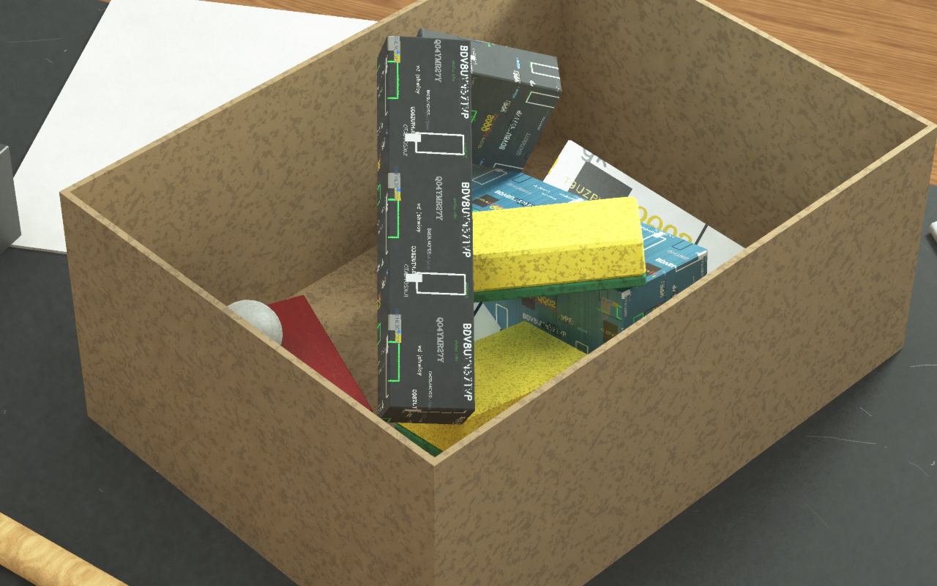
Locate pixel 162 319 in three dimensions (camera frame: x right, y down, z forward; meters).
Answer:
(-0.166, 0.014, 1.346)

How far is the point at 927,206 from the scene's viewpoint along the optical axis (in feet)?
5.364

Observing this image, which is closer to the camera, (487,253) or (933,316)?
(487,253)

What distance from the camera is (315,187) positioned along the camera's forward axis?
1522mm

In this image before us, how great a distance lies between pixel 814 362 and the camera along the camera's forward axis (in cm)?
145.0

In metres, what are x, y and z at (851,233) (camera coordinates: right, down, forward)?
(0.218, -0.034, 1.405)

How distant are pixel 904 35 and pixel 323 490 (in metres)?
1.825

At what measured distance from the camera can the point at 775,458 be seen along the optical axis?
1.453m

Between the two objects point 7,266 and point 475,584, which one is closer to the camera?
point 475,584

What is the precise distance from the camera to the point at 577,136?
166.5 centimetres

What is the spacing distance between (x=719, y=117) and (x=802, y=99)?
0.077m

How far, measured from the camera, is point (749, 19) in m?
2.998

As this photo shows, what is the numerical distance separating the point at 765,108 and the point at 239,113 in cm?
32.4

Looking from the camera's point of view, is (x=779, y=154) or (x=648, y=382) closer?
(x=648, y=382)

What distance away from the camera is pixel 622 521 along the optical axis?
4.504 ft

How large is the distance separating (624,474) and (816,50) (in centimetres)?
167.9

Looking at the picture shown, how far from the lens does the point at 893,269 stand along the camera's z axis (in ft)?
4.809
